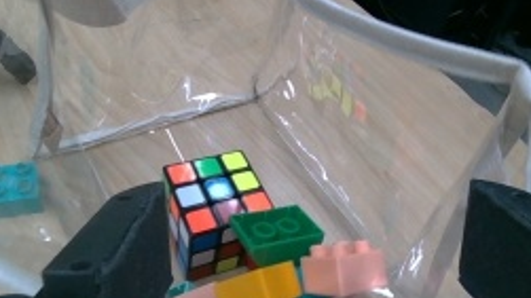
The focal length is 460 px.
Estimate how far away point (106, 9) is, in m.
0.223
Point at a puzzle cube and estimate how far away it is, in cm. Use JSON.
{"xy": [212, 182], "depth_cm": 28.7}
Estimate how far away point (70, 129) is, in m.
0.368
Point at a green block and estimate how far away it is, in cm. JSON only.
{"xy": [278, 233], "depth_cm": 26.7}
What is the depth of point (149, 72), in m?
0.434
